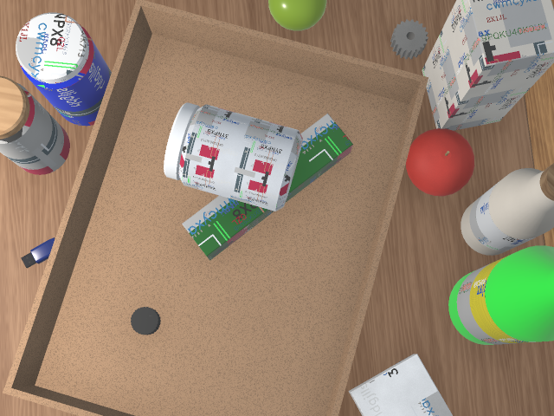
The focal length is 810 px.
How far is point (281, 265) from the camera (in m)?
0.84
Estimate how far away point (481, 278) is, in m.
0.71
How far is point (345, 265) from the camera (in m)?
0.83
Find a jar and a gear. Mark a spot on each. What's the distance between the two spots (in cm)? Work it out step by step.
Jar: pixel (233, 155), depth: about 73.7 cm
Gear: pixel (414, 36), depth: about 86.6 cm
Gap in the image plane: about 22.9 cm
Depth gap = 86.6 - 73.7 = 12.9 cm
Distance = sqrt(gap in the image plane^2 + depth gap^2) = sqrt(22.9^2 + 12.9^2) = 26.3 cm
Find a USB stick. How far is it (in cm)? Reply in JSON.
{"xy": [38, 253], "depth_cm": 83.2}
